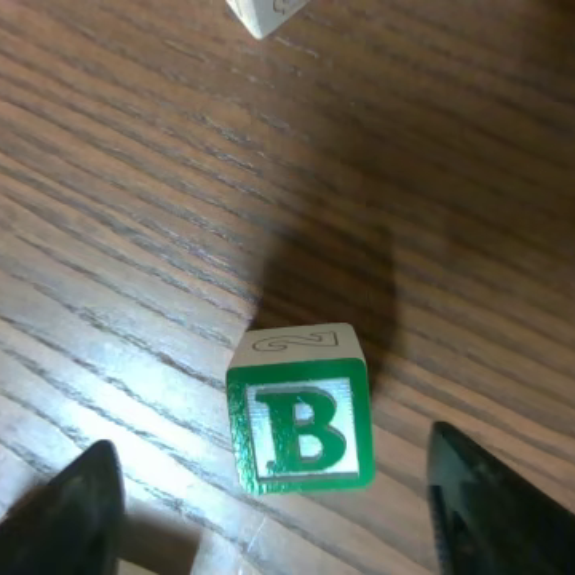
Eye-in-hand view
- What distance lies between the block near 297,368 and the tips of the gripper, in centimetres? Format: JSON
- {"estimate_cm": 2.4}
